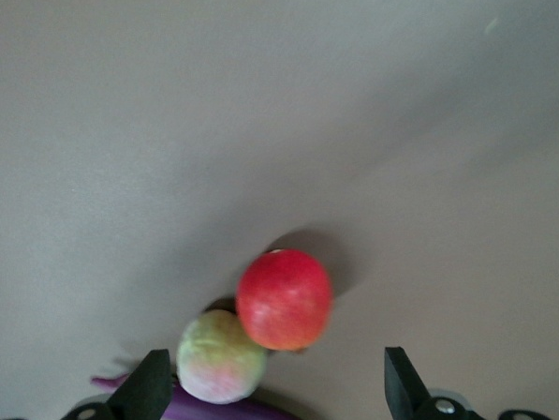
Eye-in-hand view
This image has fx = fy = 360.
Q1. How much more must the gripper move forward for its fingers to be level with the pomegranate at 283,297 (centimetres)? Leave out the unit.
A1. 10.5

